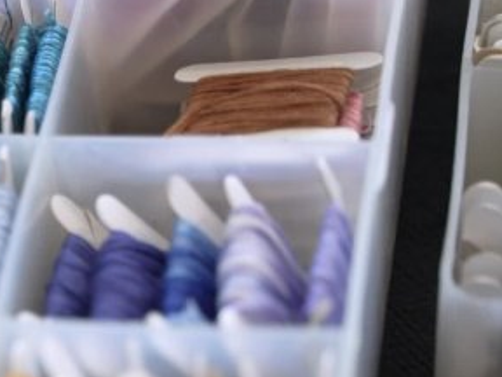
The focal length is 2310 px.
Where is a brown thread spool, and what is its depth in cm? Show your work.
Pixel: (265, 102)
Edges: (166, 131), (349, 91)
Apparent size = √((349 - 166)² + (131 - 91)²) = 187 px
Actual size ≈ 3.2 cm
Distance = focal length · actual size / apparent size = 2310 · 3.2 / 187 = 39.5 cm
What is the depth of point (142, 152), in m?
0.384
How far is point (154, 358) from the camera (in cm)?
35.0
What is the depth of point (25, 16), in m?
0.423
